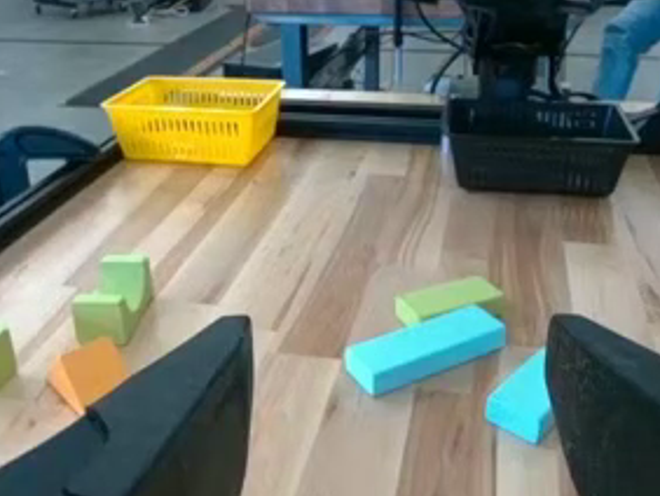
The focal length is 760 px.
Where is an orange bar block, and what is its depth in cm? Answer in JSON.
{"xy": [90, 370], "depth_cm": 39.0}
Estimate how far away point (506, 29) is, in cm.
68.0
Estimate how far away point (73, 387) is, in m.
0.38
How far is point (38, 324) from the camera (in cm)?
46.4
